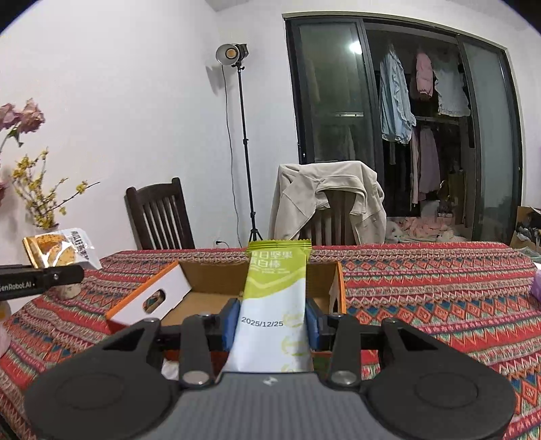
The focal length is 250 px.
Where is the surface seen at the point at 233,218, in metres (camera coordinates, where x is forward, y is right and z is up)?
(1.949, -0.290, 0.206)

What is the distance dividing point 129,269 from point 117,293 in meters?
0.157

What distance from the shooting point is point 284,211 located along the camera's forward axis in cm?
120.7

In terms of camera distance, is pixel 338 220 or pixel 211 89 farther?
pixel 211 89

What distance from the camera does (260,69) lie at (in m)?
1.620

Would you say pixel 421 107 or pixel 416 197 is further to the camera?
pixel 416 197

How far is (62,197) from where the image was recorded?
57.7 cm

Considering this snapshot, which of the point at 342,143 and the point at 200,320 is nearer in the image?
the point at 200,320

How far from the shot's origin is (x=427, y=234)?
8.943ft

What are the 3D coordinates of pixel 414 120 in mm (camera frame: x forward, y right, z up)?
(2002, 1445, 1247)

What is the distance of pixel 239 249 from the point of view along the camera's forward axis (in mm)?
743

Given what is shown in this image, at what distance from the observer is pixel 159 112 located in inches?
41.57

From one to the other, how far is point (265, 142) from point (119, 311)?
1727 mm

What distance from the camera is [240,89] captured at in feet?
5.329

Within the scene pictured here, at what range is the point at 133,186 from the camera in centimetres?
87.8

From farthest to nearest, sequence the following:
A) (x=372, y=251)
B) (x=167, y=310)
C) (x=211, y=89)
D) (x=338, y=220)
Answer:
(x=211, y=89) > (x=338, y=220) > (x=372, y=251) > (x=167, y=310)

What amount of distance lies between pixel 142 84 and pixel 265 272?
122.6 cm

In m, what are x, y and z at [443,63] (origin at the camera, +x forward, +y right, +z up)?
(1.769, 1.968, 2.064)

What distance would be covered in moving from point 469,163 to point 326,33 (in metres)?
2.705

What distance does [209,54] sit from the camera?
1496mm

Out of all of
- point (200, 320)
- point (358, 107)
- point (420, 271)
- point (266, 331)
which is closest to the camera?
point (200, 320)

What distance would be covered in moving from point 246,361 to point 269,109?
6.423ft

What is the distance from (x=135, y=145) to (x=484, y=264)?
1306 millimetres
